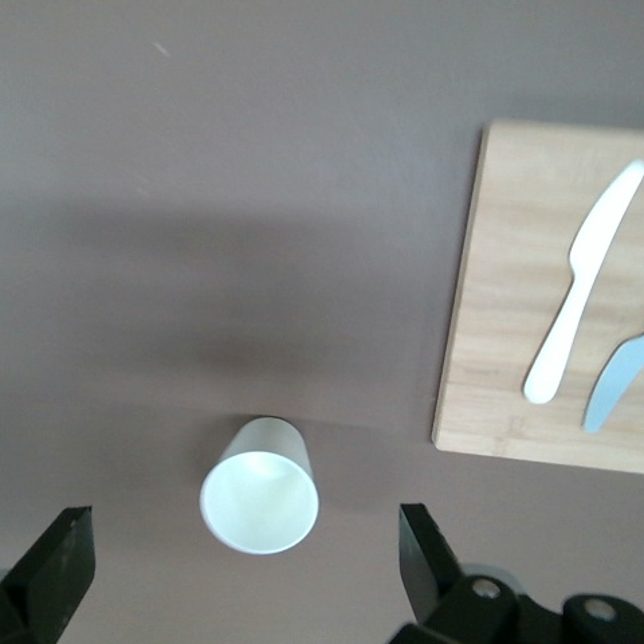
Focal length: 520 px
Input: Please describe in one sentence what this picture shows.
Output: A white cup stands on a grey surface beside a light wooden board holding a white knife and part of a pale blue, blade-like object, with black gripper parts visible along the lower edge.
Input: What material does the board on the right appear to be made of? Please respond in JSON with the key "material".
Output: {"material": "wood"}
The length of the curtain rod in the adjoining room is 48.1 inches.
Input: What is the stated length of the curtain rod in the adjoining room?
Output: 48.1 inches
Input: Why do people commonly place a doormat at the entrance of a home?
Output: A doormat allows people to wipe dirt and moisture from their shoes before entering.
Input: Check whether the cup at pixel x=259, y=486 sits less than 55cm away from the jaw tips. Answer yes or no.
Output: yes
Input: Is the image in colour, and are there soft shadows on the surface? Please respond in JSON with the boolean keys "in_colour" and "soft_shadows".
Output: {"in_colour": true, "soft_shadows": true}
